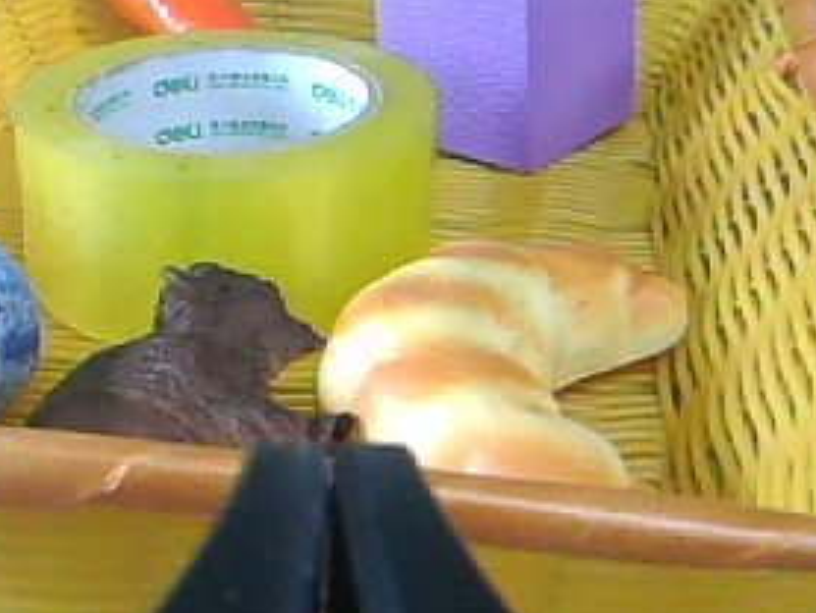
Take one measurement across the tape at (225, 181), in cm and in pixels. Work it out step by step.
Physical span ≈ 10.3 cm
Opposite edges: (21, 195), (435, 168)
Apparent span = √((435 − 21)² + (195 − 168)²) = 415 px
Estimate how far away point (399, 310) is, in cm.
29.5
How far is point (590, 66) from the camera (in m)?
0.448
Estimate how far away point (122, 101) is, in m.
0.399
